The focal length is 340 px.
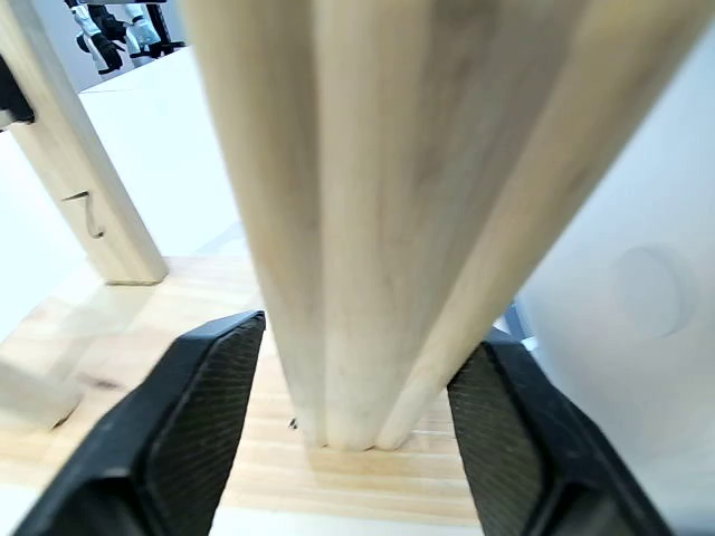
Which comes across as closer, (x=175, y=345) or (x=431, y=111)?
(x=431, y=111)

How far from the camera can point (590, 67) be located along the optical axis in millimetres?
30

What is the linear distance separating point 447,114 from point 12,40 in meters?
0.211

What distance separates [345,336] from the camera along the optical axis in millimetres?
66

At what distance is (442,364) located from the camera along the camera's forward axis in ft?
0.245

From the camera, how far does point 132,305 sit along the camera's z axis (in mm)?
223

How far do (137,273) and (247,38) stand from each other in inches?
9.54

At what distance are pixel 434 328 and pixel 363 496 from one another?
0.269 ft

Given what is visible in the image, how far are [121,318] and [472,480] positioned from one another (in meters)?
0.226

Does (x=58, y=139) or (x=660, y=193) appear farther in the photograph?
(x=58, y=139)

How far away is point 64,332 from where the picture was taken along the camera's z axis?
0.683 ft

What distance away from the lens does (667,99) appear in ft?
0.227

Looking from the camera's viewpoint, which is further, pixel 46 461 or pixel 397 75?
pixel 46 461

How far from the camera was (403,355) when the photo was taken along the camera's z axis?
70 mm

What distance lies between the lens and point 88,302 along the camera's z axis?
22.7 cm

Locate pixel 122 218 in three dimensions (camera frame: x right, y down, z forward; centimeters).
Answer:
(-14.1, -4.5, 20.4)

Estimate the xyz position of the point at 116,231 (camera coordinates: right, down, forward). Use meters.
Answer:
(-0.145, -0.037, 0.206)

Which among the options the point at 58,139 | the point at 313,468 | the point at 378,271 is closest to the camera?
the point at 378,271

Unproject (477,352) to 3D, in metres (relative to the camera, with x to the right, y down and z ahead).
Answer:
(0.026, 0.013, 0.073)

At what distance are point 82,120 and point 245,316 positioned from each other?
17.1cm

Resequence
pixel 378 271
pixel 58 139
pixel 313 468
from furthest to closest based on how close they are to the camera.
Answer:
pixel 58 139
pixel 313 468
pixel 378 271

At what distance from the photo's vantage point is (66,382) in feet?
0.575
